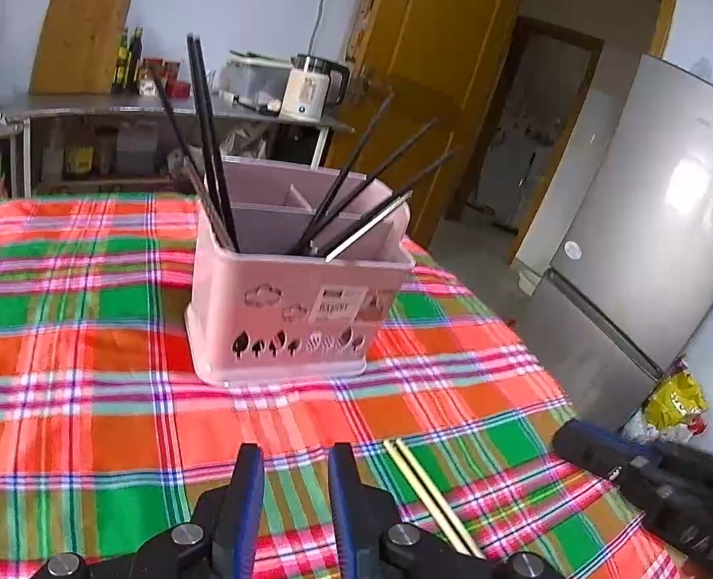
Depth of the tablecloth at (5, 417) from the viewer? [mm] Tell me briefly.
The tablecloth at (5, 417) sits 182 mm from the camera.
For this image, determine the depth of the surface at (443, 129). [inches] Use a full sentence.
The range from the camera to the surface at (443, 129) is 73.8 in.
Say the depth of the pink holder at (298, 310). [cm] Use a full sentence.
The range from the camera to the pink holder at (298, 310) is 27.9 cm.
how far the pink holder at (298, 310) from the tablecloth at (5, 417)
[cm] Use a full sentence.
The tablecloth at (5, 417) lies at a distance from the pink holder at (298, 310) of about 21.7 cm.
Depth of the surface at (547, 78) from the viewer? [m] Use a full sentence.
In this image, the depth of the surface at (547, 78) is roughly 2.998 m.
